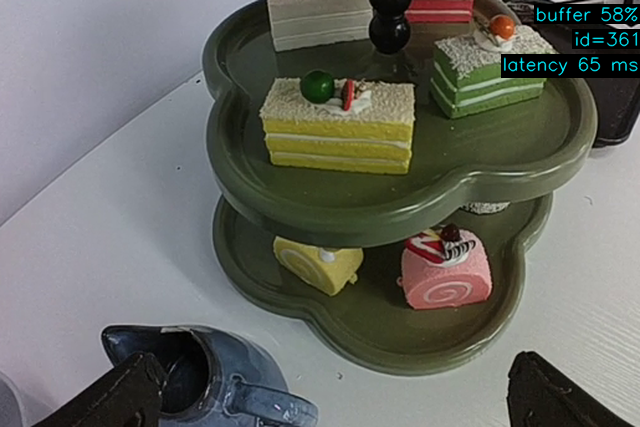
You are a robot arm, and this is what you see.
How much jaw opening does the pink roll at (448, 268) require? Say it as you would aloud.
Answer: two inches
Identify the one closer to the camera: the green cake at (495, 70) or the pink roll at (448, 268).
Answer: the green cake
